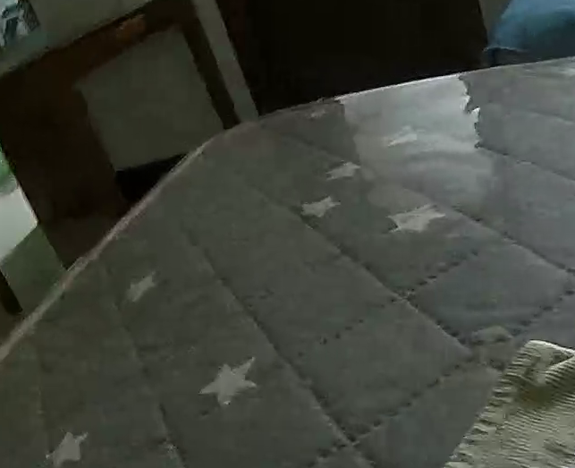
Weighing pixel (231, 45) against pixel (410, 440) for camera distance, the nearer is pixel (410, 440).
A straight line from pixel (51, 37) to pixel (410, 440) would be 256 centimetres long.
The camera's distance to pixel (66, 124) comes out to 256 centimetres.
The depth of pixel (441, 320) is 23 centimetres.
Depth-wise, of pixel (51, 37) and pixel (62, 200), the nearer is pixel (51, 37).
In the real scene, pixel (441, 320) and pixel (62, 200) are separated by 278 centimetres, point to point.
